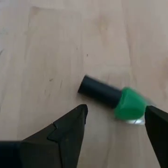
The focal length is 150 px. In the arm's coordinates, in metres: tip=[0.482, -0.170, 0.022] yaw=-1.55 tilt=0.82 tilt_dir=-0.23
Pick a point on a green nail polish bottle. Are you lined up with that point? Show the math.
Green nail polish bottle: pixel (129, 104)
Going straight down, the gripper lands at: (107, 115)
Error right in the picture ≈ 0.013 m
Error up in the picture ≈ 0.006 m
Picture right, in the arm's axes = (cos(yaw), sin(yaw)) = (cos(-1.55), sin(-1.55)) = (0.021, -1.000)
Picture up, in the arm's axes = (-sin(yaw), cos(yaw)) = (1.000, 0.021)
Move = error right · picture right + error up · picture up = 0.013 · (0.021, -1.000) + 0.006 · (1.000, 0.021) = (0.006, -0.013) m
New position = tip + move = (0.482, -0.170) + (0.006, -0.013) = (0.488, -0.183) m
Distance to move = √(0.006² + (-0.013)²) = 0.014 m
Lined up (within 0.02 m)? 0.014 < 0.02, so yes
